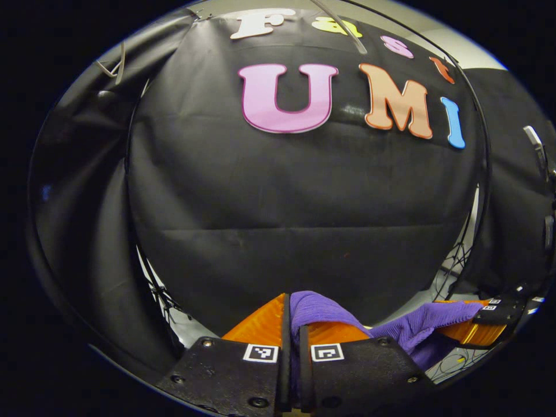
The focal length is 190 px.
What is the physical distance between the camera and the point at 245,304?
50.1 cm

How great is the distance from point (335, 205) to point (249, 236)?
9.67 inches

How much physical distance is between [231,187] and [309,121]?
27.9cm

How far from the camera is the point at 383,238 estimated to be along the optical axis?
0.492m

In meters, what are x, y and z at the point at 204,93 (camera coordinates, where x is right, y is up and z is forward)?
(-0.220, 0.369, 0.400)

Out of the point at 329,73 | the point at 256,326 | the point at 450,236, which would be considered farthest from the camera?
the point at 450,236

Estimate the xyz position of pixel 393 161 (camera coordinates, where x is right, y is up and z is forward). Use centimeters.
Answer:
(34.3, 16.2, 46.0)

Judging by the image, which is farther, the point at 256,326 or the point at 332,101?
the point at 332,101

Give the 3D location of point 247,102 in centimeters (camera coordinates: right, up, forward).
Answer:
(-9.0, 32.2, 41.8)

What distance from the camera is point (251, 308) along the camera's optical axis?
0.506 meters

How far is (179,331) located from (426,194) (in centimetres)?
133.7

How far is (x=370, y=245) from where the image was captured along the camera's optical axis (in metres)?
0.498

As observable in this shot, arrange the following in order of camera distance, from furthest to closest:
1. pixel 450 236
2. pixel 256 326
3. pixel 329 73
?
pixel 450 236 → pixel 329 73 → pixel 256 326

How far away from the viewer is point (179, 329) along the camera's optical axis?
690 mm

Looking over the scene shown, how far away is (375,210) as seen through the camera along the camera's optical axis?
481 millimetres

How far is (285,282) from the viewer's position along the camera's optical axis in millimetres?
501

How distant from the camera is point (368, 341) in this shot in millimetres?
57

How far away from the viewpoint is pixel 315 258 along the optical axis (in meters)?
0.498

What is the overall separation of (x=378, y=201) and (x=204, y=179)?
48.1cm

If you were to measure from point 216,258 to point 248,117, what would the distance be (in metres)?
0.428

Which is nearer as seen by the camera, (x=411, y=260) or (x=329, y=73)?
(x=329, y=73)

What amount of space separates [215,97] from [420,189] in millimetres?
696

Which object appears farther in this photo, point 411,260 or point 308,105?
point 411,260
